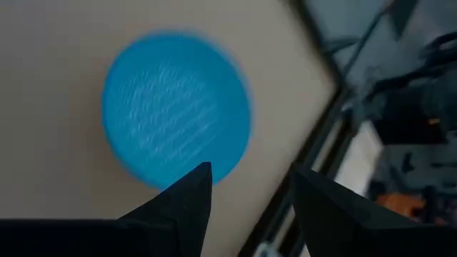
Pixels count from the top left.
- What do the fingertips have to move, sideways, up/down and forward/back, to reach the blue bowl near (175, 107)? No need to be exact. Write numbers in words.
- left: five centimetres; up: one centimetre; forward: seven centimetres
